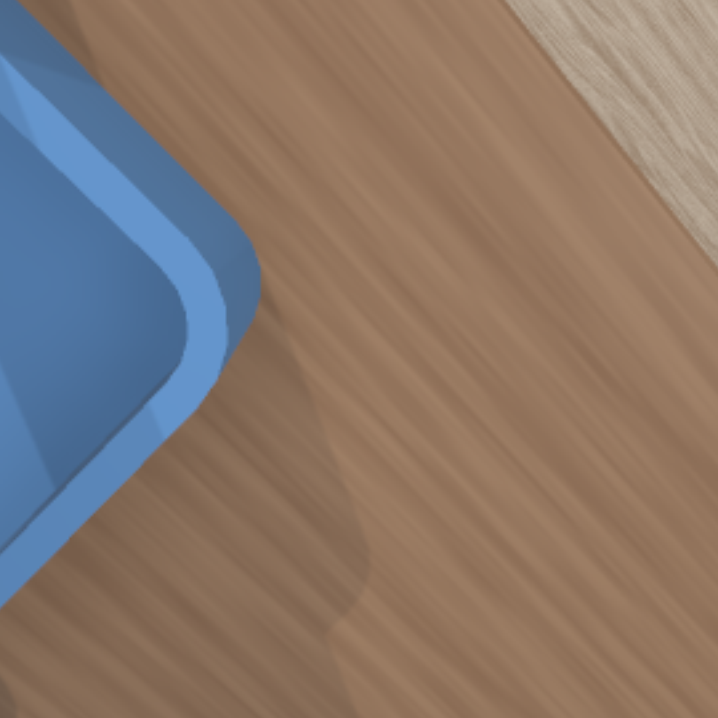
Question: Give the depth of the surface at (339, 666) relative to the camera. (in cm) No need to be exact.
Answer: 30 centimetres

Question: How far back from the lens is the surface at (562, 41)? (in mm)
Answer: 1005 millimetres

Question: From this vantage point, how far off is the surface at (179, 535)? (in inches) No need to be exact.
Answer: 11 inches

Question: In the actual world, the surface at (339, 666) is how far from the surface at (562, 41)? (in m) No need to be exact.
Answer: 0.84 metres

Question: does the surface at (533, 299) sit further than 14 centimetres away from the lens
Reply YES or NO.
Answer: YES

